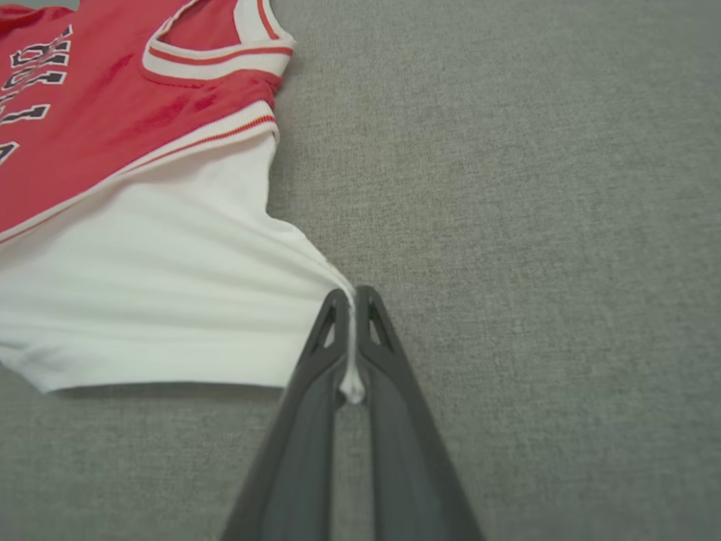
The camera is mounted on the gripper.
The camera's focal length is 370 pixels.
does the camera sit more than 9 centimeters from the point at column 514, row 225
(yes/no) yes
